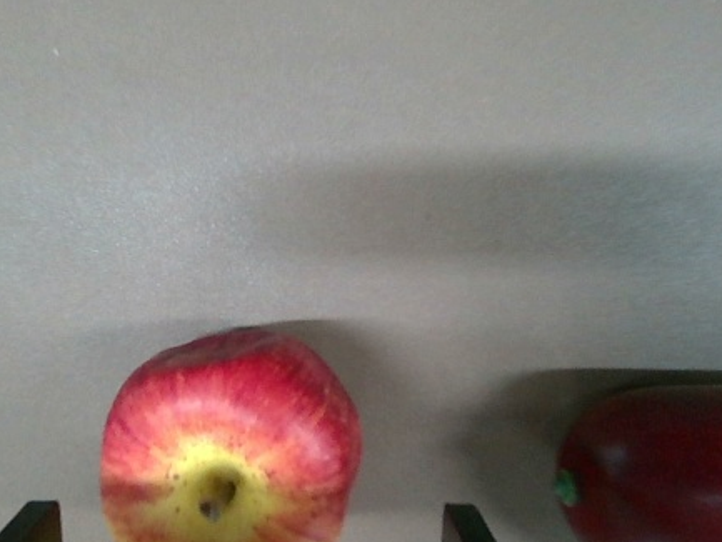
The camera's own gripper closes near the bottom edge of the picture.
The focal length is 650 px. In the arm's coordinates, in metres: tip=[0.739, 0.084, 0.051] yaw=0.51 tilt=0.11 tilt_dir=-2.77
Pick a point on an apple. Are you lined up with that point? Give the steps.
Apple: pixel (227, 462)
Where the gripper would land: (251, 538)
Error right in the picture ≈ -0.004 m
Error up in the picture ≈ 0.023 m
Picture right, in the arm's axes = (cos(yaw), sin(yaw)) = (cos(0.51), sin(0.51)) = (0.873, 0.488)
Picture up, in the arm's axes = (-sin(yaw), cos(yaw)) = (-0.488, 0.873)
Move = error right × picture right + error up × picture up = -0.004 × (0.873, 0.488) + 0.023 × (-0.488, 0.873) = (-0.015, 0.018) m
Goal = tip + move = (0.739, 0.084) + (-0.015, 0.018) = (0.724, 0.102) m
Length of the move = √((-0.015)² + 0.018²) = 0.023 m
Lined up (within 0.02 m)? 0.023 ≥ 0.02, so no
